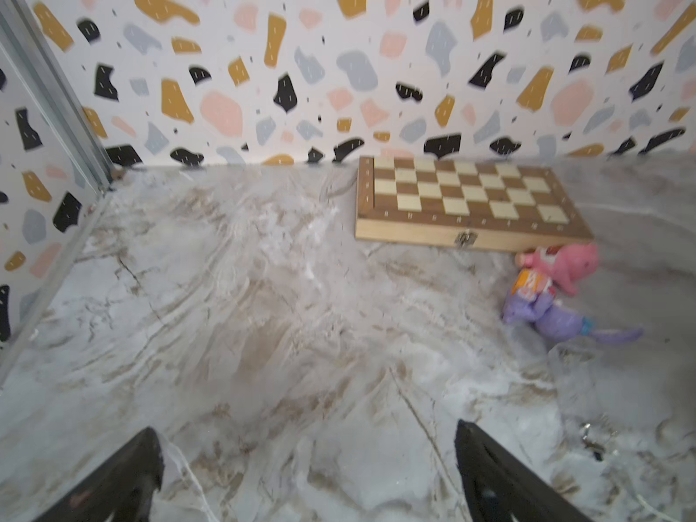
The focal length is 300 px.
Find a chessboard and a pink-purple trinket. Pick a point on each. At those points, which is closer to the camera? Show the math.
Chessboard: at (463, 196), depth ≈ 33.4 cm
Pink-purple trinket: at (547, 295), depth ≈ 24.8 cm
Depths: 24.8 < 33.4
Answer: pink-purple trinket
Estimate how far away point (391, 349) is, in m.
0.259
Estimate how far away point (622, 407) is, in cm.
22.8
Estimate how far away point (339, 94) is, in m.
0.392
